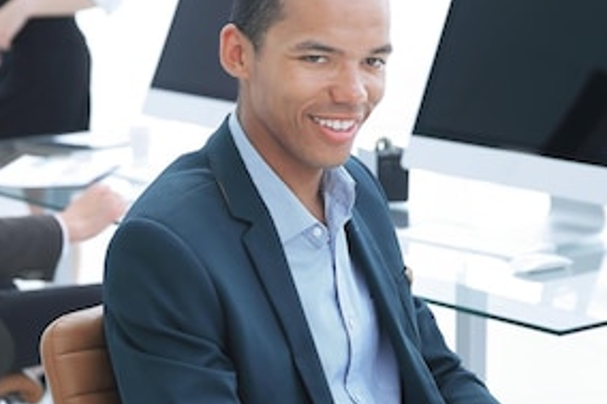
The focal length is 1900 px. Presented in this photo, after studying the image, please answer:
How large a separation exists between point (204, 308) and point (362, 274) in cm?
33

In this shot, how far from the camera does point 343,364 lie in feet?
7.58

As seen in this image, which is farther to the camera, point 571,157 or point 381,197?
point 571,157

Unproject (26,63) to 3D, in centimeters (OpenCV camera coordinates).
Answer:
(-75, -38, 510)

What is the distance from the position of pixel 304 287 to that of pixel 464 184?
1.75 m

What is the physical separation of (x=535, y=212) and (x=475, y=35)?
366 millimetres

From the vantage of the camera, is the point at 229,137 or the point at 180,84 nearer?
the point at 229,137

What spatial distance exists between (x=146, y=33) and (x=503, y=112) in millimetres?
5185

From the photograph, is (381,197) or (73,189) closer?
(381,197)

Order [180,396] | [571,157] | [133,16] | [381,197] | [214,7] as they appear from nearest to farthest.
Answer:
[180,396] < [381,197] < [571,157] < [214,7] < [133,16]

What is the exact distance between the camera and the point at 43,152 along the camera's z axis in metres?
4.43

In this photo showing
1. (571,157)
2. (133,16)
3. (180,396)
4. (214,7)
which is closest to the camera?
(180,396)

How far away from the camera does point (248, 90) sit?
2.35 m

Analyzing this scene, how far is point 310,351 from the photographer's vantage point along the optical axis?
7.26ft

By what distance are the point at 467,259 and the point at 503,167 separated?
16.9 inches

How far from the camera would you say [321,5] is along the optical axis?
2.29m

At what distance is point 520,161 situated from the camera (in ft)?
11.8

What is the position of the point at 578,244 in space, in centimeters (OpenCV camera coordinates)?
(48, 8, 340)

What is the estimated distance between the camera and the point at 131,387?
214 centimetres

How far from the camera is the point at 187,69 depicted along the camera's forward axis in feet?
14.7

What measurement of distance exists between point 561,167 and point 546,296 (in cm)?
60

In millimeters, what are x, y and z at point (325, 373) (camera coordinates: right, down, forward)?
(26, 204, 2274)

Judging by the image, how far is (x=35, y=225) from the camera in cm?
355
